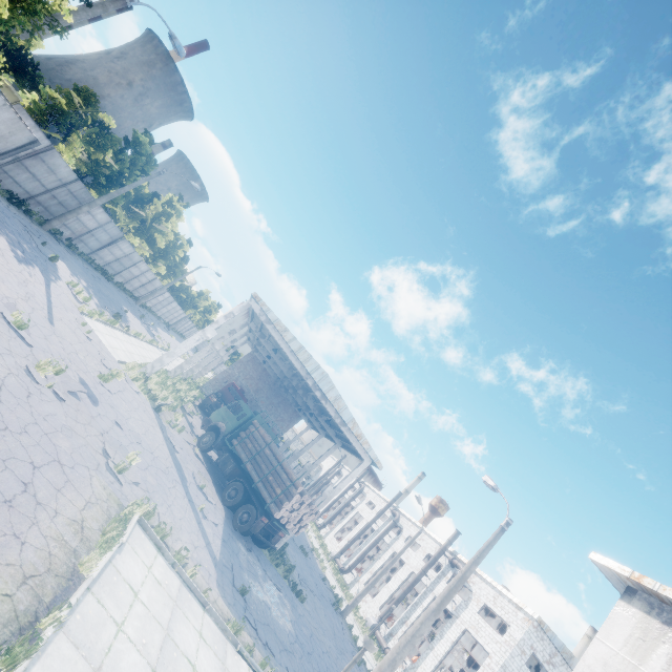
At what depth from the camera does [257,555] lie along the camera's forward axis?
16312mm

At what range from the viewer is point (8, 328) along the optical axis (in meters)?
9.66

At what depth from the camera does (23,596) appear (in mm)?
4895

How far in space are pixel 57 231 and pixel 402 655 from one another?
1250 inches

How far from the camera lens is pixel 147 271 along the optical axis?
39062 millimetres

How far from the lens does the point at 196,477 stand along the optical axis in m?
16.2

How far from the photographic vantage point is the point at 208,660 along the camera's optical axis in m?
7.71

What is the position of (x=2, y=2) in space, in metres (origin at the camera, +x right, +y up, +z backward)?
(-7.55, 7.55, -7.61)

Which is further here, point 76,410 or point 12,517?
point 76,410

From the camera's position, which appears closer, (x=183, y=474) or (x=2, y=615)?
(x=2, y=615)

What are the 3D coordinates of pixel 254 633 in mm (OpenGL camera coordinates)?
(-2588, -9468, -10688)

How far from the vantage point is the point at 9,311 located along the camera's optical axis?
1040 cm

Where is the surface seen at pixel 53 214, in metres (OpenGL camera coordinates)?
(-19.50, 8.36, -23.16)

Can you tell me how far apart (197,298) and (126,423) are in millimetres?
71092

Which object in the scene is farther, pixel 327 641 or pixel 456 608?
pixel 456 608

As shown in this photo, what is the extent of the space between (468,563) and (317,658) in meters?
8.36

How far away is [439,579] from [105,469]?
117 ft

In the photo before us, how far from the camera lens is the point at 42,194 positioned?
2117 cm

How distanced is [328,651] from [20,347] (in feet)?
61.3

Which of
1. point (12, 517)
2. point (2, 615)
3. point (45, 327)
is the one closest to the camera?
point (2, 615)

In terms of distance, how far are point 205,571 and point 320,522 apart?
53545 millimetres

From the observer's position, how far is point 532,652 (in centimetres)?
2488

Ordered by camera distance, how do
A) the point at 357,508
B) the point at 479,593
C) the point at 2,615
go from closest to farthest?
the point at 2,615 < the point at 479,593 < the point at 357,508
